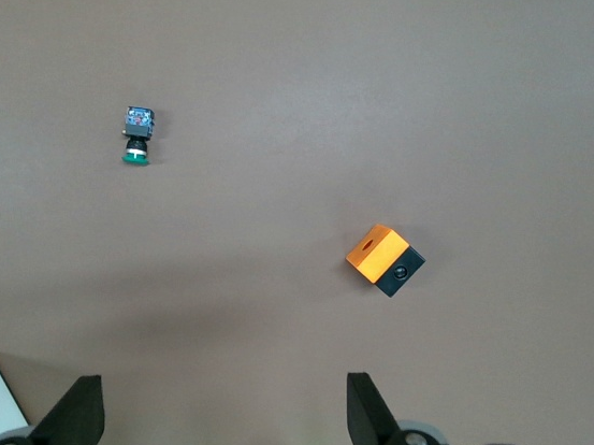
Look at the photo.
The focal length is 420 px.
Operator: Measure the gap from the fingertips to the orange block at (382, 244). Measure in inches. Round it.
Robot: Around 17 inches.
